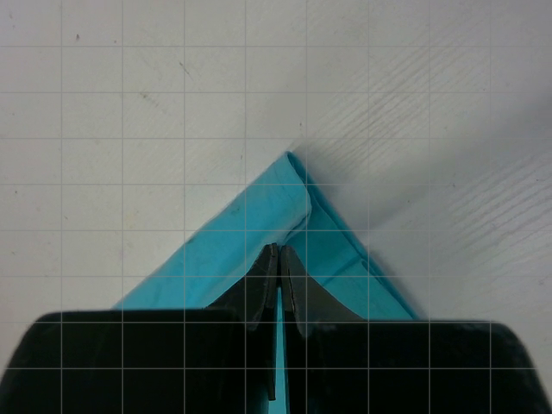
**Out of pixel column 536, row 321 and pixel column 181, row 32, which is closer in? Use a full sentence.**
The nearer to the camera, of pixel column 536, row 321 and pixel column 181, row 32, is pixel column 536, row 321.

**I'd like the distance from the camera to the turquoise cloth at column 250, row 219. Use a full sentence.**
The distance from the camera to the turquoise cloth at column 250, row 219 is 9.3 inches.

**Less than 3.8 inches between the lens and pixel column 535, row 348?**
no

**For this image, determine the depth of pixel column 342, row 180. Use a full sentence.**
The z-distance from the camera to pixel column 342, row 180 is 8.5 inches.

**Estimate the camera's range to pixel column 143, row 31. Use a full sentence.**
Looking through the camera, pixel column 143, row 31 is about 9.8 inches away.

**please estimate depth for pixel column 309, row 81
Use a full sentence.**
The photo places pixel column 309, row 81 at a depth of 8.3 inches.

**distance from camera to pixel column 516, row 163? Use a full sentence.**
The distance from the camera to pixel column 516, row 163 is 7.0 inches.

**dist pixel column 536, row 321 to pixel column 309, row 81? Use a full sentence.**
A straight line from pixel column 536, row 321 to pixel column 309, row 81 would be 7.6 inches long.

